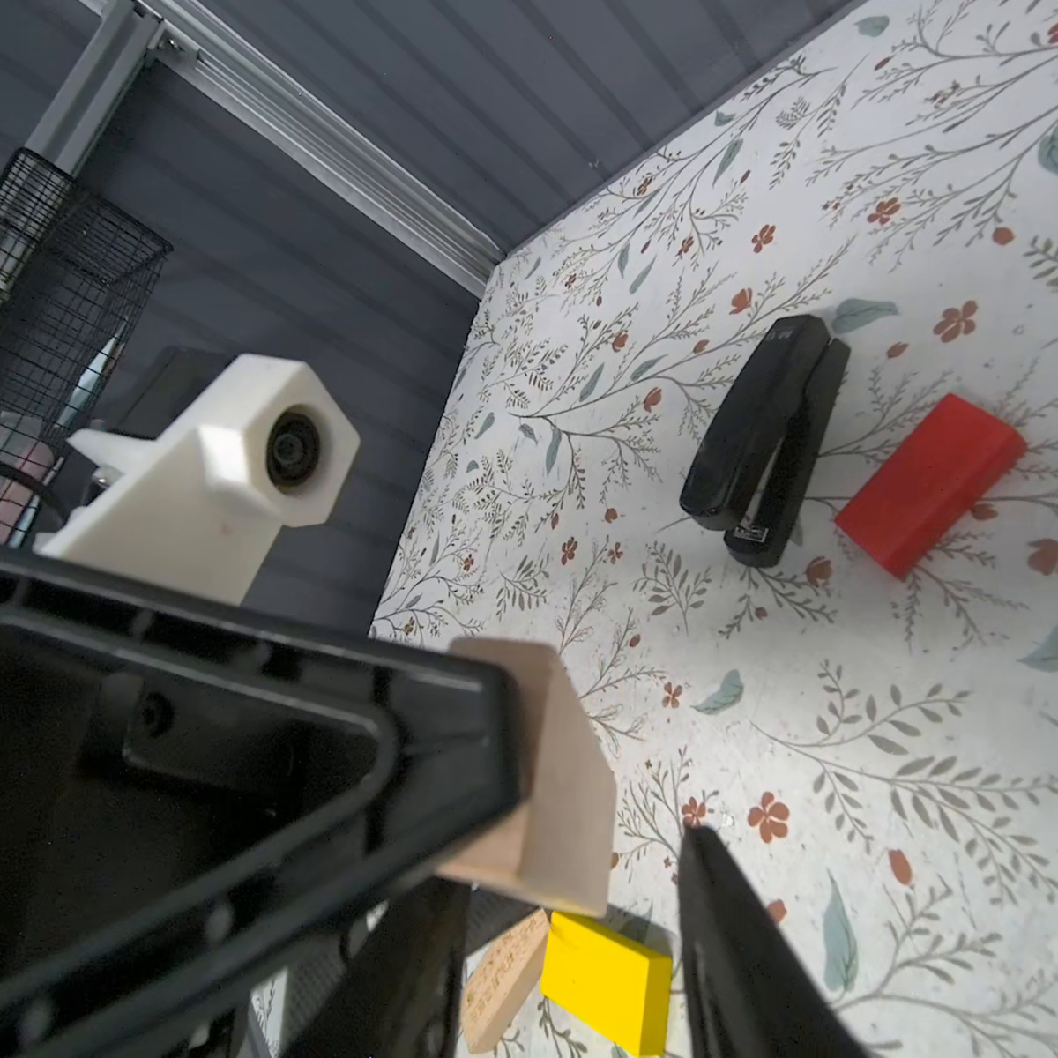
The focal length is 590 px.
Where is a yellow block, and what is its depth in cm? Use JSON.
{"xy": [603, 975], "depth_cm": 23.8}
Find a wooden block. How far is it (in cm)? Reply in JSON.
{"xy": [503, 979], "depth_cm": 27.6}
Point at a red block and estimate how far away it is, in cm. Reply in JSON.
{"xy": [962, 446], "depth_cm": 21.0}
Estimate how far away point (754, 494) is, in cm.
24.8
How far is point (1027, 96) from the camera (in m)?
0.257
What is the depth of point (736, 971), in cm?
6.5
